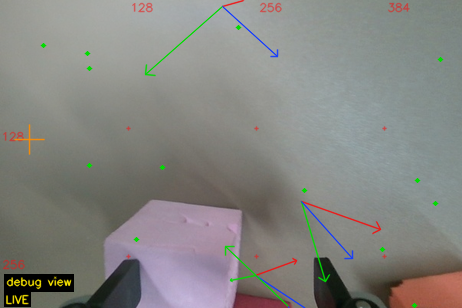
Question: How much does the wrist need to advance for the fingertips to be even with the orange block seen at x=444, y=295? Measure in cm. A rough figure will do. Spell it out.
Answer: one centimetre

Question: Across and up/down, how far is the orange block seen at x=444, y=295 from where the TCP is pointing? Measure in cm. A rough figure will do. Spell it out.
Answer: right by thirteen centimetres and down by three centimetres

